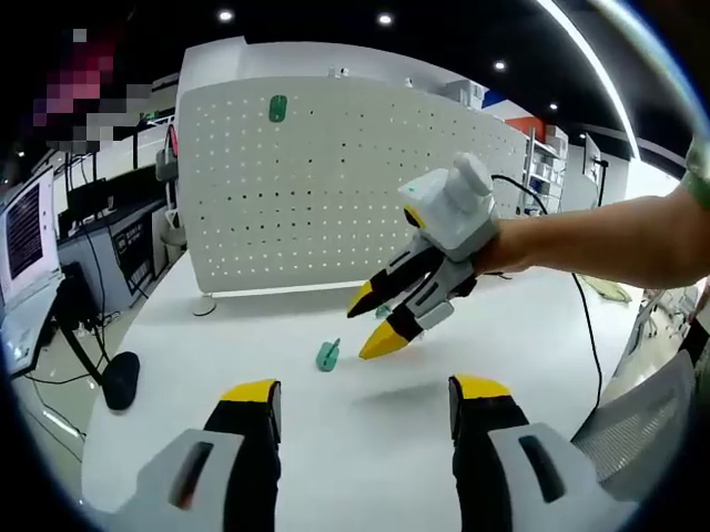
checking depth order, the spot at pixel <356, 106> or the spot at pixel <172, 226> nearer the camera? spot at pixel <356, 106>
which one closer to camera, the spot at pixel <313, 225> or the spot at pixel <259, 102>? spot at pixel <259, 102>
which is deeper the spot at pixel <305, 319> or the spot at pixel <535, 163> spot at pixel <535, 163>
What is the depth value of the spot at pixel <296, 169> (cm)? 32.4
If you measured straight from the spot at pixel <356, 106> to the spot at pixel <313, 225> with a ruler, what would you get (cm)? 20.8
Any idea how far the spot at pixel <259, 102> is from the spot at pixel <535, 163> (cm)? 423.8
